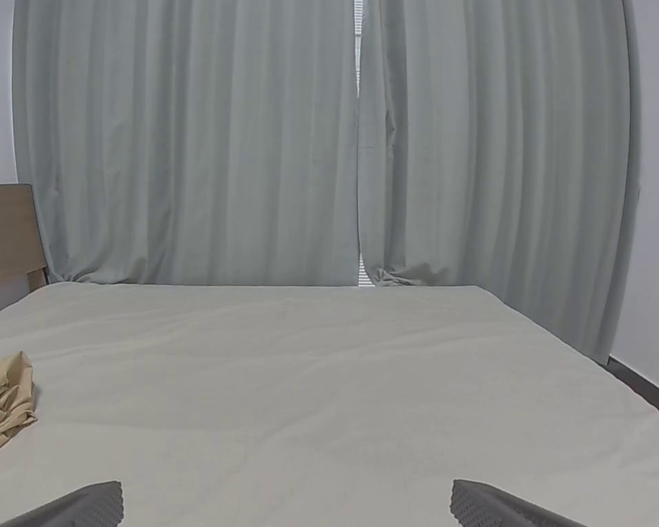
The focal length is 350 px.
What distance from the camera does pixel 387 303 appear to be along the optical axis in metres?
1.23

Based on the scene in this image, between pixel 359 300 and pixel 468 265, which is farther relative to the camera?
pixel 468 265

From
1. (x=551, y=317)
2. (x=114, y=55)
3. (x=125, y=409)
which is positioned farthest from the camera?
(x=551, y=317)

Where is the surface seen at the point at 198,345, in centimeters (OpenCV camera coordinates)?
(-32.8, 20.1, 83.5)

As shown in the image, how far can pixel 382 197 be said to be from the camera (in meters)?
1.43

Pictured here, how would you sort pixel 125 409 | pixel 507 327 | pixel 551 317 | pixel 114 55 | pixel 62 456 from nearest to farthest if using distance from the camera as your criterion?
pixel 62 456 < pixel 125 409 < pixel 507 327 < pixel 114 55 < pixel 551 317

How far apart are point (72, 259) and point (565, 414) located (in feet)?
5.95

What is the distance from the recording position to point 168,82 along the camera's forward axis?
4.250 feet

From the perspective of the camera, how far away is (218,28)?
1254mm

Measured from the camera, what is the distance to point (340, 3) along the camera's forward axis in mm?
1260

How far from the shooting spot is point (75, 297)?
116.6cm

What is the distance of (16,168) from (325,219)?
56.56 inches

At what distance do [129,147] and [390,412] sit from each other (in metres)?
1.41

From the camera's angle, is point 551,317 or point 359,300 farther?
point 551,317

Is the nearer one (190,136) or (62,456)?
(62,456)

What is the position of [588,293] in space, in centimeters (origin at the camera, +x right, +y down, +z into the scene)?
(122.0, 10.9, 148.8)

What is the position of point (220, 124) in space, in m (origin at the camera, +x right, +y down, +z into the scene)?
(-0.418, -0.560, 1.337)

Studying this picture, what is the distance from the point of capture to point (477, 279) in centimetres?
154.1

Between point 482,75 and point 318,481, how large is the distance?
1.55 meters

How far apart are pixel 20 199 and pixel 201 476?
150.9cm

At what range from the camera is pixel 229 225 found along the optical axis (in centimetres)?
141.1

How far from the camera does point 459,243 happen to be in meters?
1.49

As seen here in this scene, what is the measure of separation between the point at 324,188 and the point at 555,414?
1109 mm
